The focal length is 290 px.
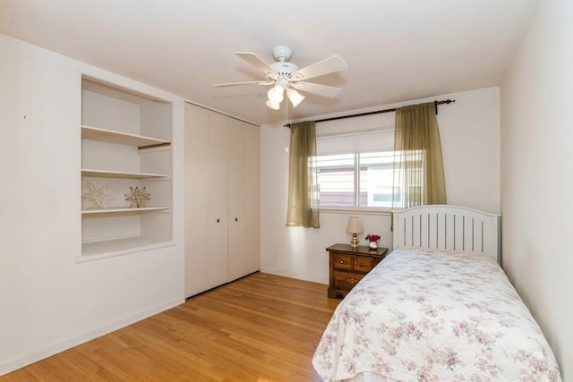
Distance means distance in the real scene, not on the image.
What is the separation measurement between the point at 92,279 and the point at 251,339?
5.02ft

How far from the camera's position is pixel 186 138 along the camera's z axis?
349 centimetres

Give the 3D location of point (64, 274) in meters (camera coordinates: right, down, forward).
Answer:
(-1.87, 0.70, 2.42)

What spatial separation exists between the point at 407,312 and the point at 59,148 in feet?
9.41

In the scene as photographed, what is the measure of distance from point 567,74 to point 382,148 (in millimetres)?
2451

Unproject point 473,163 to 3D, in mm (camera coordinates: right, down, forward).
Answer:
(2059, -306, 3170)

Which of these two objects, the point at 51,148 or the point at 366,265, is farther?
the point at 366,265

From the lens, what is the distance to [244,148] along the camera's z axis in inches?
173

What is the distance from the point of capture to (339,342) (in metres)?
1.71

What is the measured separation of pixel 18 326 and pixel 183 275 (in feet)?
4.91

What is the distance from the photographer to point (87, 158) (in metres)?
3.15

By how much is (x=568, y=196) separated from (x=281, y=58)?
189cm

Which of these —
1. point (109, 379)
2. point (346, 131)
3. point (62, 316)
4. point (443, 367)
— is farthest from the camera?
point (346, 131)

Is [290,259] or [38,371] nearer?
[38,371]

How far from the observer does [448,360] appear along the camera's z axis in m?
1.41

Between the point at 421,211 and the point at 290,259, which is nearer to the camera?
the point at 421,211

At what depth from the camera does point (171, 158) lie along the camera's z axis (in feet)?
10.9

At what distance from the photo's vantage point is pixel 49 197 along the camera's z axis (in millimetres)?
2338

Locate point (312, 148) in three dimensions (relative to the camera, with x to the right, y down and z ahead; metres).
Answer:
(0.37, -0.61, 4.05)

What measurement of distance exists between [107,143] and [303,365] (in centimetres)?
312

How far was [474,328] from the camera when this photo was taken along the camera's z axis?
55.3 inches

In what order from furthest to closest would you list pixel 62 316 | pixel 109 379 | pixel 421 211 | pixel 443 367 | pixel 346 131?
pixel 346 131 → pixel 421 211 → pixel 62 316 → pixel 109 379 → pixel 443 367

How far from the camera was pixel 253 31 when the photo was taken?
201 cm
